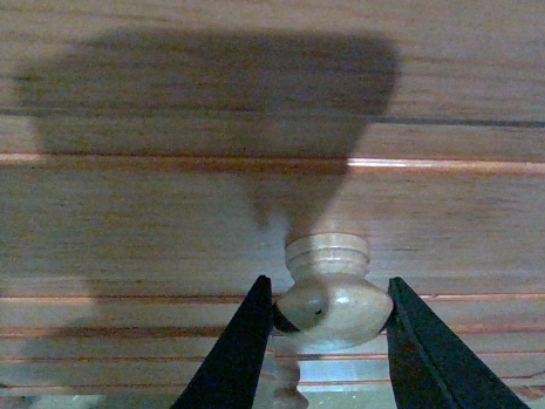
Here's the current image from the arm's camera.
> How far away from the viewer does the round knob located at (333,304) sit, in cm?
8.4 centimeters
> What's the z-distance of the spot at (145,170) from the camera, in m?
0.070 meters
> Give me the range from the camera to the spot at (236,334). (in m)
0.077 meters
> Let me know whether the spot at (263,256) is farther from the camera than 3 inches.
Yes
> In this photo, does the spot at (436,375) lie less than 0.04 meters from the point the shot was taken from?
No
